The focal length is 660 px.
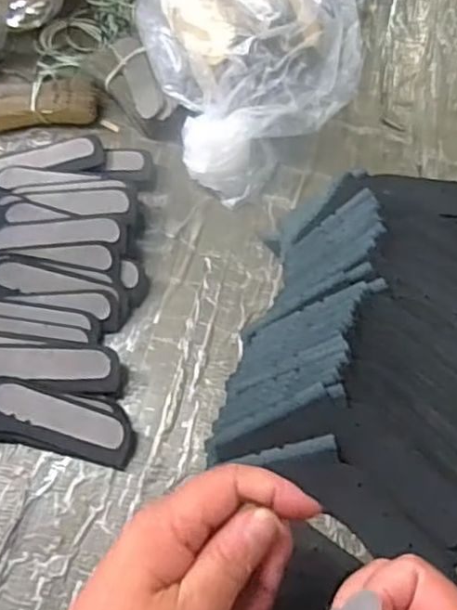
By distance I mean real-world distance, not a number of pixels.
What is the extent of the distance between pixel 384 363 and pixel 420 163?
0.170m

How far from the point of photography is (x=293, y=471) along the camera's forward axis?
389 millimetres

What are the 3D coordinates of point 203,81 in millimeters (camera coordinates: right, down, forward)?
(-18, -162, 465)

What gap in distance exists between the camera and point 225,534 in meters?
0.287

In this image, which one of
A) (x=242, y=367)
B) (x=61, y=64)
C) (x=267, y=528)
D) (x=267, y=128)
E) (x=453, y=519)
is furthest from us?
(x=61, y=64)

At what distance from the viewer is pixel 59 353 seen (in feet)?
1.366

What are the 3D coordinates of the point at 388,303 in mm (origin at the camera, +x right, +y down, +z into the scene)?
(102, -2, 414)

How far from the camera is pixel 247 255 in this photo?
46.0 cm

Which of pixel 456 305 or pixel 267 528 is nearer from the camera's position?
pixel 267 528

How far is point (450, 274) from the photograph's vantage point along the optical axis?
421 millimetres

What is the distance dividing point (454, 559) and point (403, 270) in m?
0.172

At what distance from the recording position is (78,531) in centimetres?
39.5

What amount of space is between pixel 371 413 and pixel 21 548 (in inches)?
8.47

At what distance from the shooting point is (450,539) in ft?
1.209

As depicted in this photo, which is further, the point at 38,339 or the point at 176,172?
the point at 176,172

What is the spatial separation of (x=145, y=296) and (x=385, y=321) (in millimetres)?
162

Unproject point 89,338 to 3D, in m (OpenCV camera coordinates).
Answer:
(-0.089, 0.021, 0.432)

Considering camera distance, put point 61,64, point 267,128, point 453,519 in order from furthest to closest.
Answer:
point 61,64
point 267,128
point 453,519

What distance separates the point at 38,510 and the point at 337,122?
341mm

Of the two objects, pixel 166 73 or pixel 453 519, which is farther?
pixel 166 73

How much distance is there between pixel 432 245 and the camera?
429mm

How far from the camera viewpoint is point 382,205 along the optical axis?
0.443 meters

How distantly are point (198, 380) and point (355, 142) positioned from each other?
21.7cm
